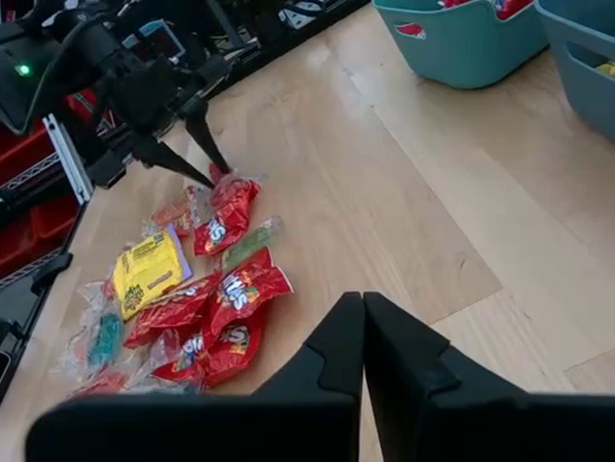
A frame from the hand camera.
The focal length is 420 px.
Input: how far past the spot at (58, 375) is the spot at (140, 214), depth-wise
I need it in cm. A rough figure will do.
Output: 14
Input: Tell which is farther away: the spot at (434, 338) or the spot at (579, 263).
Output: spot at (579, 263)
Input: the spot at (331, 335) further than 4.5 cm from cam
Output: yep
